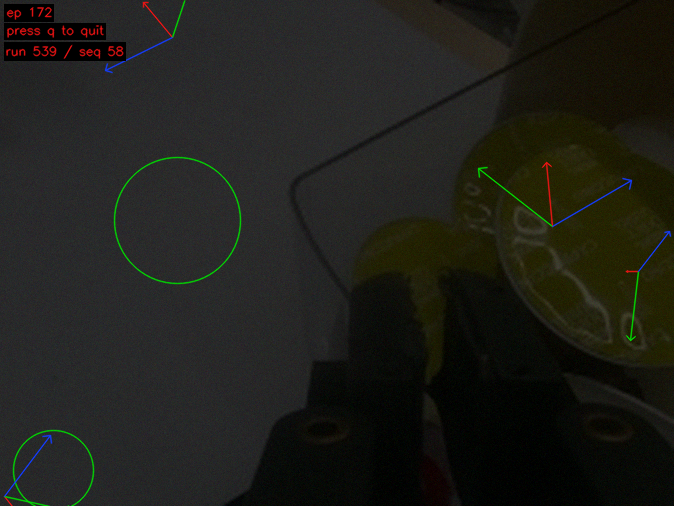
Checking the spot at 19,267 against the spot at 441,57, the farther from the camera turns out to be the spot at 441,57.
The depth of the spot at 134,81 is 42.8 cm.
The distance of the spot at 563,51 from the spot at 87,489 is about 21.9 cm.
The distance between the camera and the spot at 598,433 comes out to 7.2 cm.
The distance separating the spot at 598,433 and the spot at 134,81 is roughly 41.3 cm.
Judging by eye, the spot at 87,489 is 23.7 cm from the camera.
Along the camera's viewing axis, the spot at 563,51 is 17.4 cm out.
